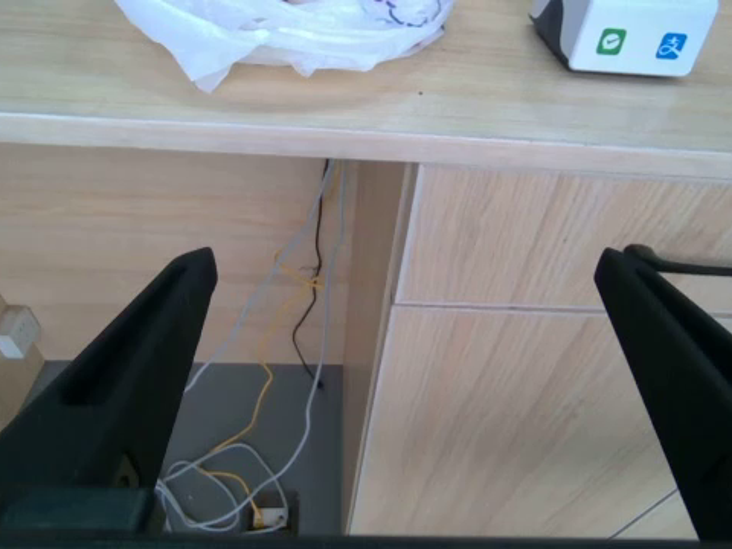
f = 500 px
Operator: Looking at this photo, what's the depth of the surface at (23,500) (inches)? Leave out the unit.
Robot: 2.6
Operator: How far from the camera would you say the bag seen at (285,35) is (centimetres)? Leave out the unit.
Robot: 32.6
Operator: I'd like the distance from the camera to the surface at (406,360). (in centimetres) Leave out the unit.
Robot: 44.7
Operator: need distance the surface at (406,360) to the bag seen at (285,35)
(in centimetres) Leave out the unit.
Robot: 27.2
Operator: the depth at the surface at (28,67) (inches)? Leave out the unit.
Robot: 13.2
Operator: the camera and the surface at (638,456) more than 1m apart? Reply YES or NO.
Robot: NO
